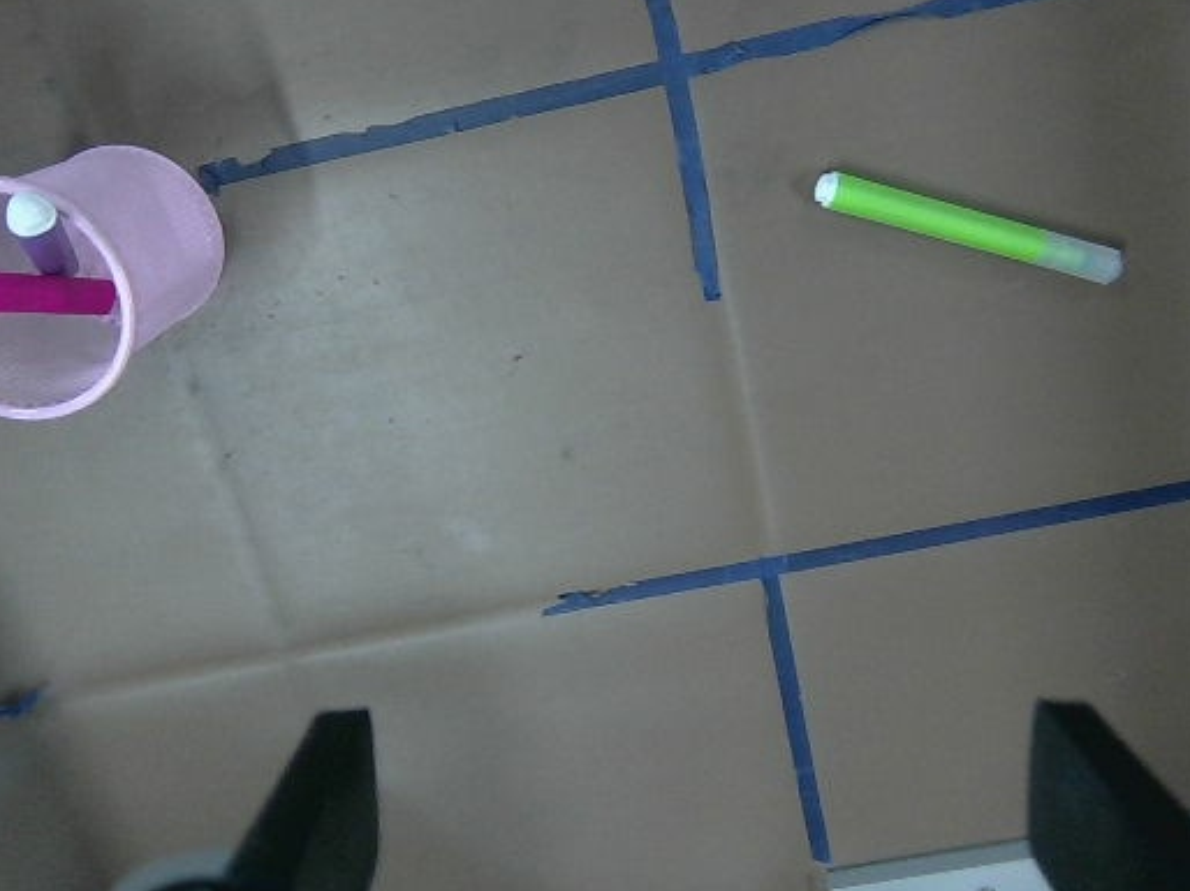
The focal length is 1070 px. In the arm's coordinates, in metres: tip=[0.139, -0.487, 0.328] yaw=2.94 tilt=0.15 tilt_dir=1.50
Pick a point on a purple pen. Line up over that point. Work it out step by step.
Purple pen: pixel (33, 218)
Where the gripper would land: (629, 294)
Offset right in the image ≈ -0.212 m
Offset up in the image ≈ 0.049 m
Image right, in the arm's axes = (cos(yaw), sin(yaw)) = (cos(2.94), sin(2.94)) = (-0.980, 0.200)
Image up, in the arm's axes = (-sin(yaw), cos(yaw)) = (-0.200, -0.980)
Move = offset right × image right + offset up × image up = -0.212 × (-0.980, 0.200) + 0.049 × (-0.200, -0.980) = (0.198, -0.090) m
Target = tip + move = (0.139, -0.487) + (0.198, -0.090) = (0.337, -0.577) m
Length of the move = √(0.198² + (-0.090)²) = 0.217 m
Lined up before moving (within 0.02 m)? 0.217 ≥ 0.02, so no
